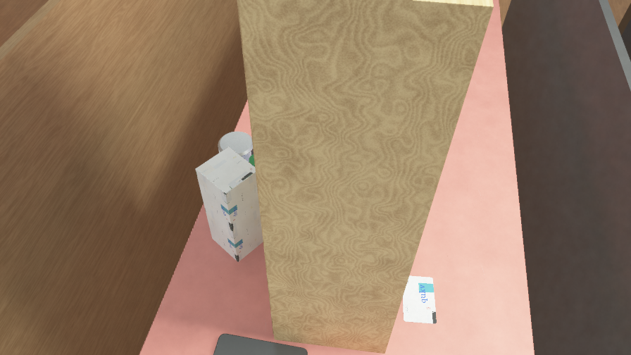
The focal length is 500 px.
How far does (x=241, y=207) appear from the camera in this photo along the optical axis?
0.80 m

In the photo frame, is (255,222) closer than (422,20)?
No

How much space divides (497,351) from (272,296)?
14.95 inches

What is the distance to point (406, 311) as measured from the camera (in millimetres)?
836

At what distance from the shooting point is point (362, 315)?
0.70m

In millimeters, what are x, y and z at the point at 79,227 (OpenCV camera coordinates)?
(-489, 104, 1041)

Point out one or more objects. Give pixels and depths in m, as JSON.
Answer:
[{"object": "box", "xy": [231, 202], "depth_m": 0.771}, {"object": "card", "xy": [419, 301], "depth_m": 0.849}]

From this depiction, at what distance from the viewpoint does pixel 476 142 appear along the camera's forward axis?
3.614ft

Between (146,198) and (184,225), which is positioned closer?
(146,198)

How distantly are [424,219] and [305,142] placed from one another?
15.7 centimetres

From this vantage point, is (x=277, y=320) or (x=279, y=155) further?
(x=277, y=320)

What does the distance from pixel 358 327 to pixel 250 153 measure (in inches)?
14.42

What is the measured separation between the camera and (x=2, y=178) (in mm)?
802

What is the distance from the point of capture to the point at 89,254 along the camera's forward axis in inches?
43.10

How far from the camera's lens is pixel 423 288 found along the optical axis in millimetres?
865

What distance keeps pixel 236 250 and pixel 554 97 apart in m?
0.95

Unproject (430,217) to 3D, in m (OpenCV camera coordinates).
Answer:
(0.221, 0.076, 0.966)

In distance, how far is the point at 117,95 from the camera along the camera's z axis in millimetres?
1110
